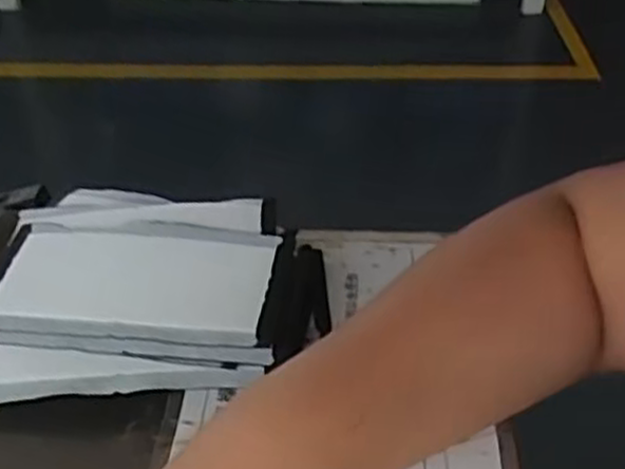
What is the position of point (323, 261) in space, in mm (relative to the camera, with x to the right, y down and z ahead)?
(7, 15, 461)

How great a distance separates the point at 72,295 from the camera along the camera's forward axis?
1.271 ft

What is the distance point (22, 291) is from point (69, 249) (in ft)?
0.10

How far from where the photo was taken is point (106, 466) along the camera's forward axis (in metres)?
0.35

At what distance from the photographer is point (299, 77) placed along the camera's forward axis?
257.5cm

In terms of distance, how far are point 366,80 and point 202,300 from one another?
2.23 meters

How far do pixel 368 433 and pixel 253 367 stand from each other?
11.1cm

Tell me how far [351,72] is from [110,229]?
7.077ft

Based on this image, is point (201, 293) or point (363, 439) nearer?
point (363, 439)

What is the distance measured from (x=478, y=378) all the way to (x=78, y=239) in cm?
22.2

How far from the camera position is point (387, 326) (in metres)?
0.30

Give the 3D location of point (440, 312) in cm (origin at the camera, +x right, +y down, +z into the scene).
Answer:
(5.0, 3.0, 31.0)

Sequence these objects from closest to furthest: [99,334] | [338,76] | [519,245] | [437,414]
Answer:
[437,414] < [519,245] < [99,334] < [338,76]

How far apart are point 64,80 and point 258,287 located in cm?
254.3

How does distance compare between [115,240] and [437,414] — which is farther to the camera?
[115,240]

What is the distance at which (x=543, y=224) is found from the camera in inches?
13.20

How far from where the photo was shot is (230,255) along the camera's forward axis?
40.1 centimetres

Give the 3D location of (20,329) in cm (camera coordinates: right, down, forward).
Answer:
(-13.6, 4.4, 38.3)

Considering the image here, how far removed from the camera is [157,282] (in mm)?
388

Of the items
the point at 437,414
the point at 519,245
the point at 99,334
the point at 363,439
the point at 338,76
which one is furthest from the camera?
the point at 338,76

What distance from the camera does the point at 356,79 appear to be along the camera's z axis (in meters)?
2.52

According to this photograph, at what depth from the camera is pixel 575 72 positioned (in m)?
2.60

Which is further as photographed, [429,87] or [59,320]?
[429,87]
